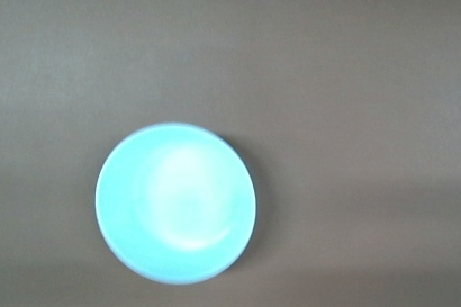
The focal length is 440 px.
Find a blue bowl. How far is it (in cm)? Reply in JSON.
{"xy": [174, 188], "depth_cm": 36.0}
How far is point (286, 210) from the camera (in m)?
0.372
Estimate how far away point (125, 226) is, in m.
0.347
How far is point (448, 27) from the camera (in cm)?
35.0
